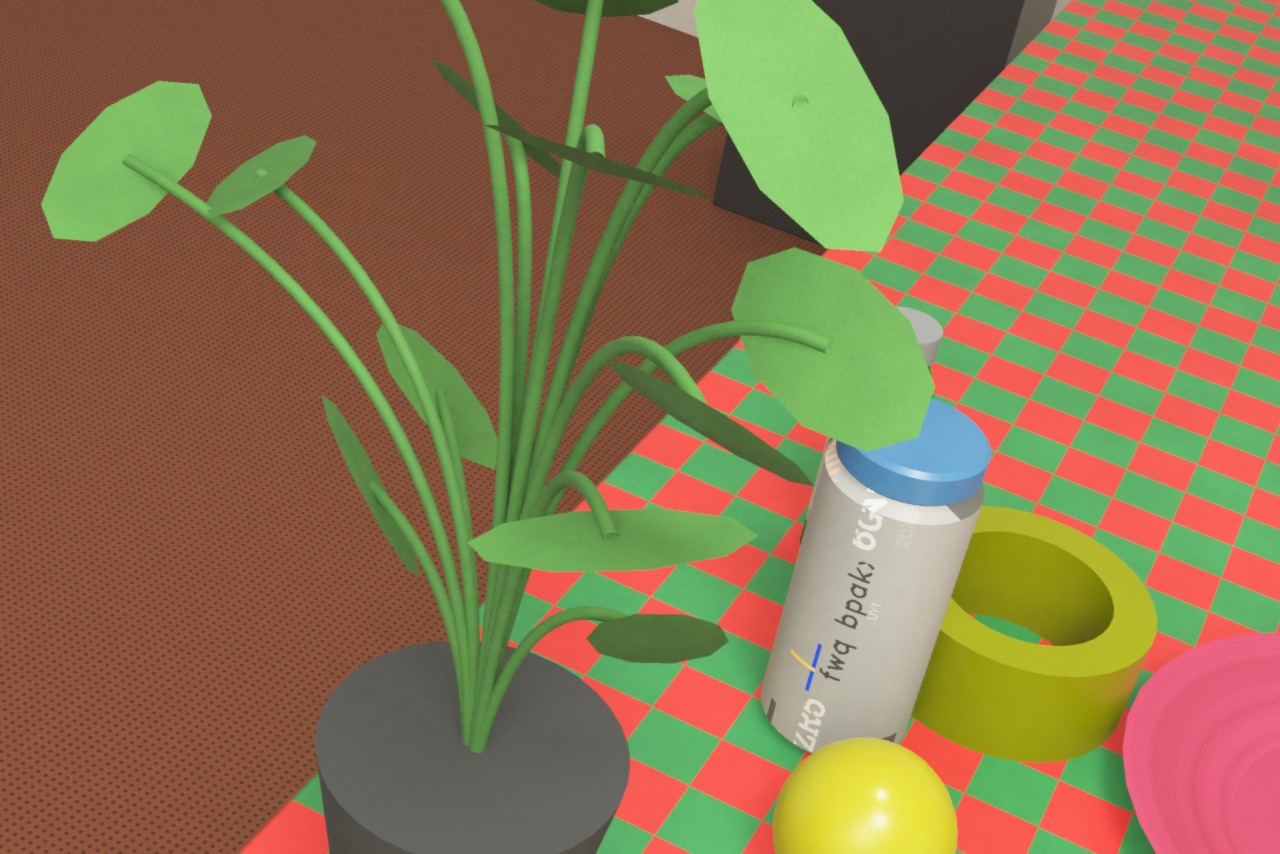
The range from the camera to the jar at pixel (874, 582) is sixty-nine centimetres.
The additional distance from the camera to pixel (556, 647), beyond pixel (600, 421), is twenty-seven centimetres.
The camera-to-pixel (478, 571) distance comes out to two hundred centimetres.
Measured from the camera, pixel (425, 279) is two hundred fifty centimetres away.
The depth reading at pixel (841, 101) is thirty-nine centimetres.
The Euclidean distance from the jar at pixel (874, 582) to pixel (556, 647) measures fifteen centimetres.
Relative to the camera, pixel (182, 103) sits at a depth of fifty-nine centimetres.
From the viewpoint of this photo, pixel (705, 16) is thirty-eight centimetres away.
